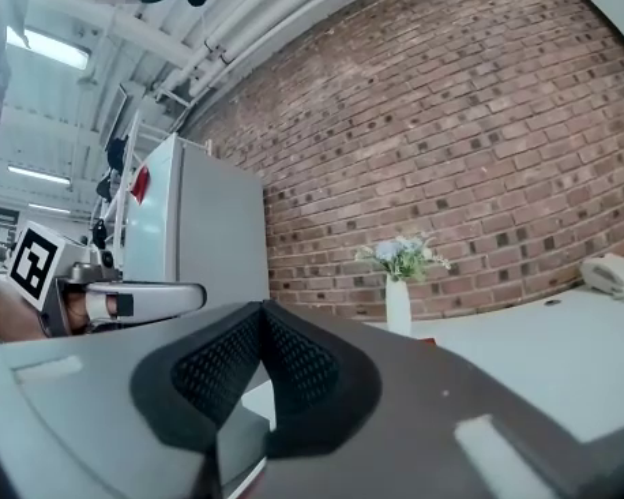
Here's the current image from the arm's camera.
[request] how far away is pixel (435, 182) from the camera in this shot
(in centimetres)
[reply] around 73.4 cm
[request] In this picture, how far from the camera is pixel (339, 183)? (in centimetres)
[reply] around 92.3 cm
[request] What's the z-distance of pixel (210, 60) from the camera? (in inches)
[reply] around 41.6 in
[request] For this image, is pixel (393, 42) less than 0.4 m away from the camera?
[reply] no
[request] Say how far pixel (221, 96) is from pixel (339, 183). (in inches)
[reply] around 60.8 in
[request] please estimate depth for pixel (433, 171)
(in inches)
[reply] around 28.9 in
